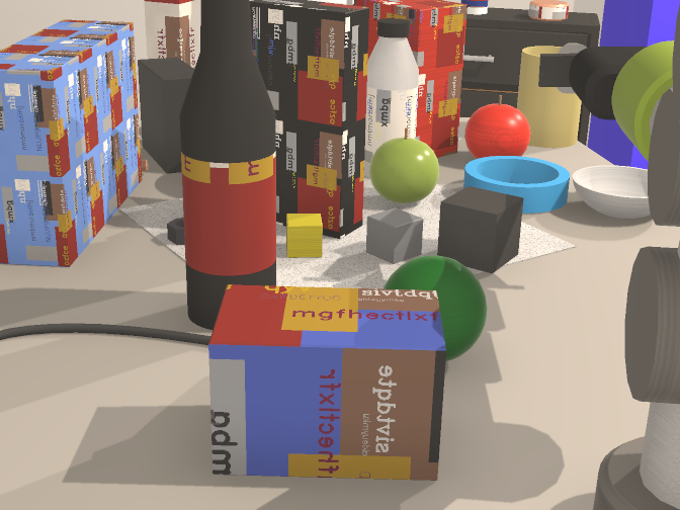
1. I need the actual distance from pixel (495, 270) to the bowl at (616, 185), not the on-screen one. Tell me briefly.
Roughly 22.8 centimeters.
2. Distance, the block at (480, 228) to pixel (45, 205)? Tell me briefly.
The distance is about 32.1 centimeters.
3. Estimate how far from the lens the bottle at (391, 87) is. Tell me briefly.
It's roughly 92.1 centimeters from the lens.
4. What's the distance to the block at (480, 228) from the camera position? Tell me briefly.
The depth is 74.7 centimeters.
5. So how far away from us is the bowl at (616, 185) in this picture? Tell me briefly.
Roughly 92.2 centimeters.
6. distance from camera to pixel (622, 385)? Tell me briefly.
About 60.3 centimeters from the camera.
